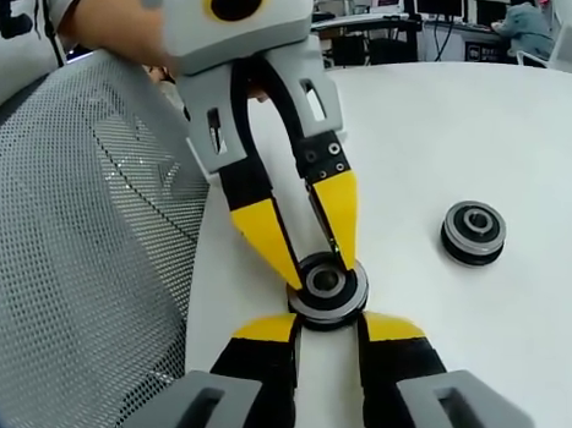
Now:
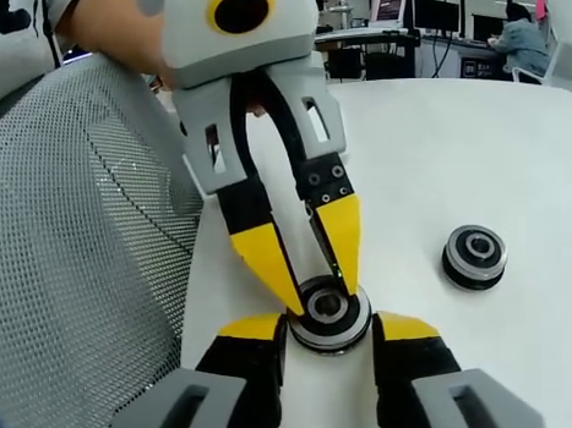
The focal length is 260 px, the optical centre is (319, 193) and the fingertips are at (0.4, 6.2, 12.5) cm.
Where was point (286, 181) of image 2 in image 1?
[287, 161]
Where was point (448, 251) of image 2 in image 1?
[447, 226]
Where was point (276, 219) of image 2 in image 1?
[276, 196]
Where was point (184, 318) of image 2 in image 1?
[190, 300]
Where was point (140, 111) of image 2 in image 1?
[144, 103]
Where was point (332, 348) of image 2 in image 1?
[329, 322]
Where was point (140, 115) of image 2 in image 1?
[144, 107]
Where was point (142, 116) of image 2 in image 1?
[146, 108]
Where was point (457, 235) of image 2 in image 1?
[455, 211]
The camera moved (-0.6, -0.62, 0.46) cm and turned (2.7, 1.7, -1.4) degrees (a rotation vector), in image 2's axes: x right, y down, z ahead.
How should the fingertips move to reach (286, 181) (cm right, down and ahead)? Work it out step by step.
Same point in image 1: (287, 161)
Lens distortion: small
Corrected for the turn = (287, 161) rotated by (-2.7, -1.7, 1.4) degrees = (280, 172)
Parallax in y = 172 - 181 = -9 px, too small to triangulate
Estimated depth: about 24.0 cm
Right of the camera = (x - centre x) * depth / focal length = (286 - 319) * 24.0 / 260 = -3.0 cm
Down from the camera = (y - centre y) * depth / focal length = (181 - 193) * 24.0 / 260 = -1.1 cm
Offset = (right, down, depth) - fingertips = (-3.0, -1.1, 24.0) - (0.4, 6.2, 12.5) = (-3.4, -7.3, 11.5) cm
Would the fingertips close on that exact spot? no
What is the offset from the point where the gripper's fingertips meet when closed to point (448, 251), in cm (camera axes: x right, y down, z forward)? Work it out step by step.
Same point in image 1: (447, 226)
Lens distortion: too large to triangulate
Estimated depth: about 13.7 cm
Right of the camera: about 7.6 cm
Down from the camera: about 3.4 cm
Offset = (right, down, depth) - fingertips = (7.6, 3.4, 13.7) - (0.4, 6.2, 12.5) = (7.2, -2.8, 1.2) cm
Would the fingertips close on that exact spot? no
